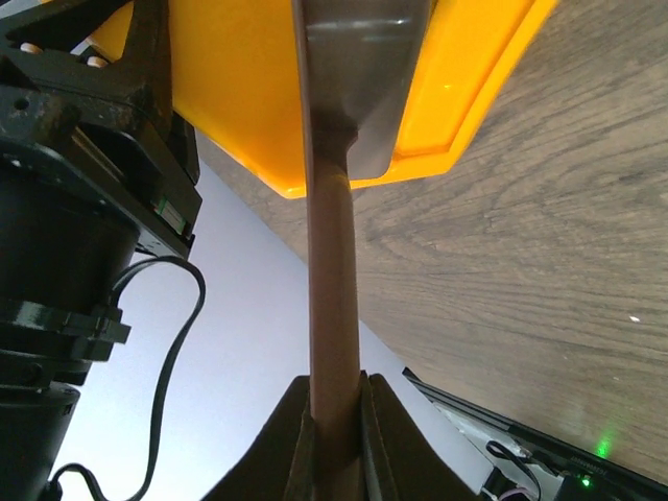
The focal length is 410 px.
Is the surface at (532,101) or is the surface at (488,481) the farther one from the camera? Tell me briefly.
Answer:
The surface at (488,481) is farther.
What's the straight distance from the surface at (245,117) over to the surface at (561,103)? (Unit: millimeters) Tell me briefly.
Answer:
Around 108 millimeters.
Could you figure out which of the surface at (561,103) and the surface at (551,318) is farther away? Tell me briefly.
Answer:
Looks like the surface at (551,318).
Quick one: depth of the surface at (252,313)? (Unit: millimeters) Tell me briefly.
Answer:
That's 561 millimeters.
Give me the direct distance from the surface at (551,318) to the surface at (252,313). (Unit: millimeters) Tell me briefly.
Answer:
I get 402 millimeters.
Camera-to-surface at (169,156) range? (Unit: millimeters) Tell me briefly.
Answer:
About 140 millimeters from the camera.
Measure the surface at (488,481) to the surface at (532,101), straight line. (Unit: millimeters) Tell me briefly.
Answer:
Roughly 784 millimeters in a straight line.
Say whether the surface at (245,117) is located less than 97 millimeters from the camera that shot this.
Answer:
no
